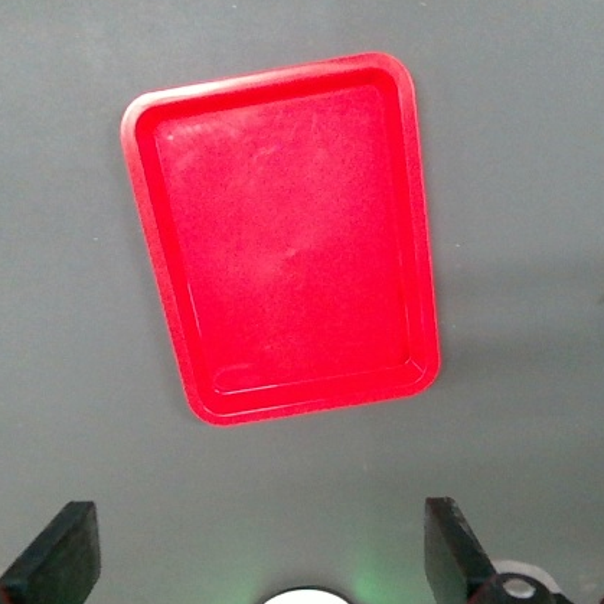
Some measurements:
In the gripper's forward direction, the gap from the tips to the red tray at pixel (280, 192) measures 39.5 centimeters.
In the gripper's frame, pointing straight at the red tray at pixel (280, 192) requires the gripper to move up.
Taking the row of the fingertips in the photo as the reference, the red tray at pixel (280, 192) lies above it.
